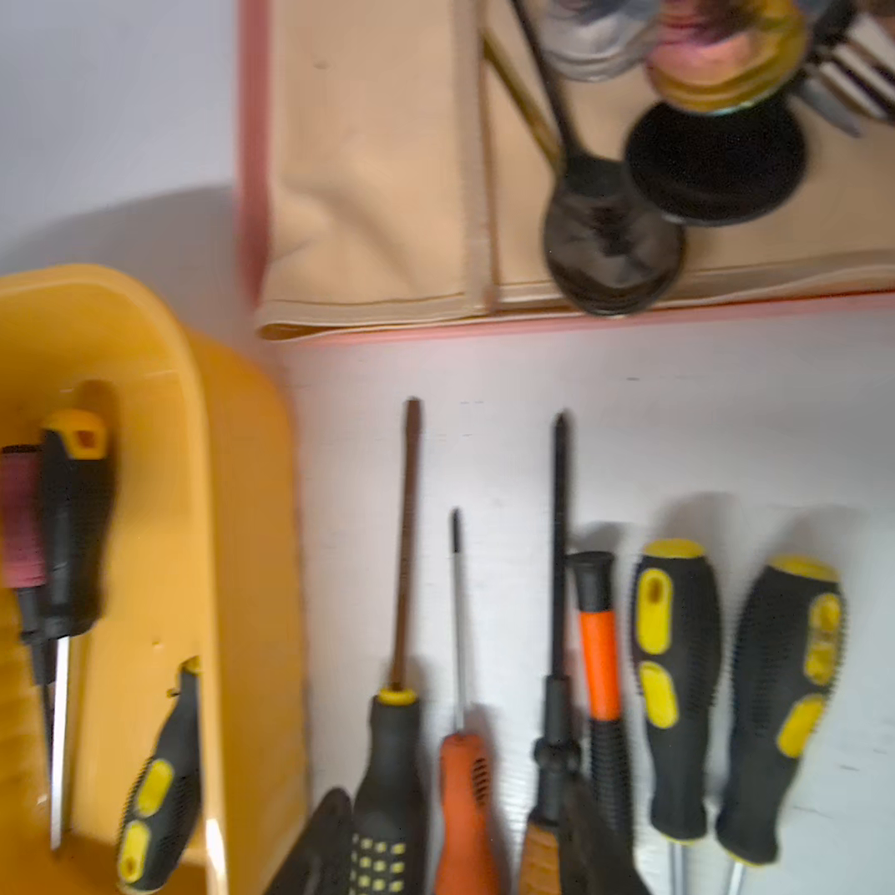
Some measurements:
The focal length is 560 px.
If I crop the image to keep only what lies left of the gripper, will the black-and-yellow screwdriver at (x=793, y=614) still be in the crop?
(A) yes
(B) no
(B) no
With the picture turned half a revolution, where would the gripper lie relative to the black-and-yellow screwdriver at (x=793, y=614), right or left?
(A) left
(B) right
(B) right
